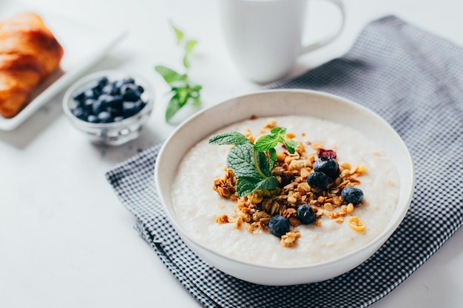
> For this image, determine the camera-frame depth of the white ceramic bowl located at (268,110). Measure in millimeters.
623 mm.
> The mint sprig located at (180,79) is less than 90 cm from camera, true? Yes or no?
Yes.
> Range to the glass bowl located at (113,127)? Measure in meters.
0.641 m.
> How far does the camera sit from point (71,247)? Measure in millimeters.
583 mm.
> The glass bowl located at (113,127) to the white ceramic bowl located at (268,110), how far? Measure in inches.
5.0 in.
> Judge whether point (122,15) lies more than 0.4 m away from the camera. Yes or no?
Yes.
